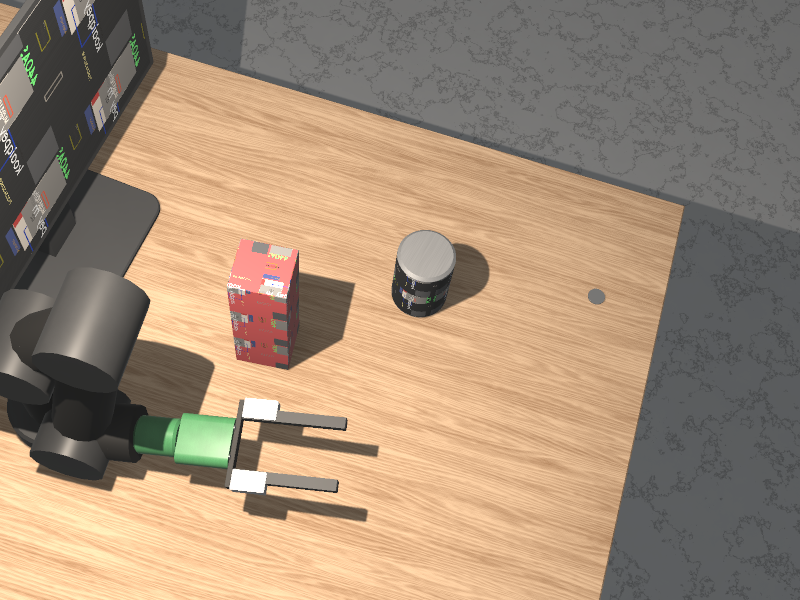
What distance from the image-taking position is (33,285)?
4.681 feet

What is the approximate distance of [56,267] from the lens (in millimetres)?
1441

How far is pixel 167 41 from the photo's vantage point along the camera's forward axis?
2.742 meters

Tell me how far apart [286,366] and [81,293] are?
37.9cm

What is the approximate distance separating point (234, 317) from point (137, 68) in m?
0.389

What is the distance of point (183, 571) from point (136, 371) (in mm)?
262

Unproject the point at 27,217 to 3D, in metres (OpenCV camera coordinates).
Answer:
(-0.437, -0.097, 1.302)

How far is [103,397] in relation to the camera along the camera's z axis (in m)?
1.171

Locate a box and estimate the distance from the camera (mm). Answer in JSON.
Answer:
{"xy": [264, 303], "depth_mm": 1250}

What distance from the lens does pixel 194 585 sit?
50.65 inches

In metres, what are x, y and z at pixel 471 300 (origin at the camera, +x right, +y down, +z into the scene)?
(0.095, 0.001, 1.478)

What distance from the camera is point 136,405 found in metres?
1.285

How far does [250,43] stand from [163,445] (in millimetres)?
1702

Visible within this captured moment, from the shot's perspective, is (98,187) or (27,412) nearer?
(27,412)

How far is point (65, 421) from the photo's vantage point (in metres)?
1.213

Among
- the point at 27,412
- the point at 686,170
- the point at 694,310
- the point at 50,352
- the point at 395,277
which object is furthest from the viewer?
the point at 686,170

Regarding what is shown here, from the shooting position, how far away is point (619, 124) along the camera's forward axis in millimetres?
2739

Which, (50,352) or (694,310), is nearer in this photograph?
(50,352)
